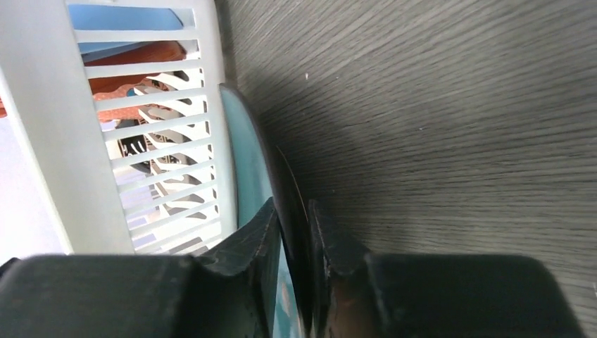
deeper of point (438,198) and point (86,222):
Point (86,222)
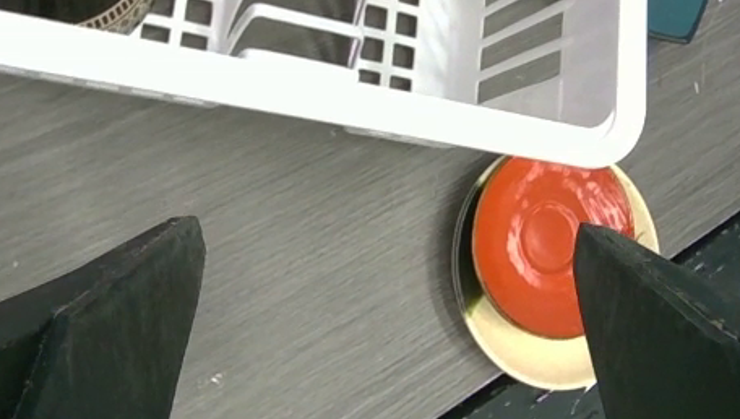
deeper of point (184,315) and point (374,398):
Point (374,398)
